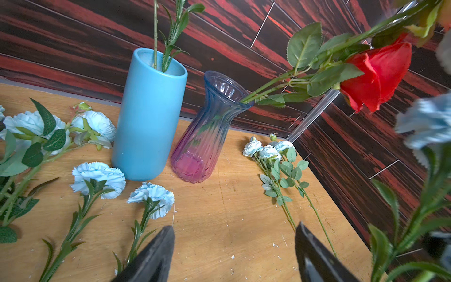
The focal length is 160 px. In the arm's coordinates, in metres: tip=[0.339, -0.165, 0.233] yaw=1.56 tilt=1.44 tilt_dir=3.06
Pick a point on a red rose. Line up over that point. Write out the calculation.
Red rose: at (376, 76)
Where the gripper would land: below the image
Gap right in the image ≈ 0.095 m
Gap up in the image ≈ 0.111 m
Image right, in the arm's axes = (cos(yaw), sin(yaw)) = (cos(1.56), sin(1.56)) = (0.011, 1.000)
Image up, in the arm's axes = (-sin(yaw), cos(yaw)) = (-1.000, 0.011)
Move = gap right × image right + gap up × image up = 0.095 × (0.011, 1.000) + 0.111 × (-1.000, 0.011) = (-0.110, 0.096) m
Goal = tip + move = (0.339, -0.165) + (-0.110, 0.096) = (0.229, -0.069) m
Distance to move = √((-0.110)² + 0.096²) = 0.146 m
Lined up before moving (within 0.02 m)? 0.146 ≥ 0.02, so no
